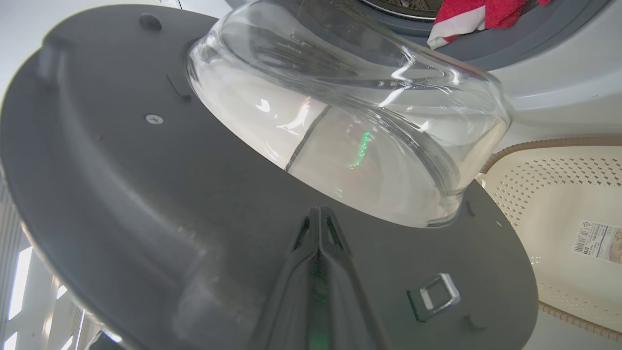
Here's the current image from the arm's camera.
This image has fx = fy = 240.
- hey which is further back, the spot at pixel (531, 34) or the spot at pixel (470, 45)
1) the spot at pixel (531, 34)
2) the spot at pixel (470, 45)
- 2) the spot at pixel (470, 45)
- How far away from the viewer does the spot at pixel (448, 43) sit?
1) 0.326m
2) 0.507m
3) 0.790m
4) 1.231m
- 1) 0.326m
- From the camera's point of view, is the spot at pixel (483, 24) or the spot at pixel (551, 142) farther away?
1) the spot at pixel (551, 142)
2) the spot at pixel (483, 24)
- 1) the spot at pixel (551, 142)
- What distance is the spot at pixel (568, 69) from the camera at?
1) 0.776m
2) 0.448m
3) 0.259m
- 3) 0.259m
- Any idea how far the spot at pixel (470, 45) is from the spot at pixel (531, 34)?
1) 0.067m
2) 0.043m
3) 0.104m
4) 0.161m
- 1) 0.067m
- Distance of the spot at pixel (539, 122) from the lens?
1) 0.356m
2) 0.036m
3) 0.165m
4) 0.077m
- 1) 0.356m
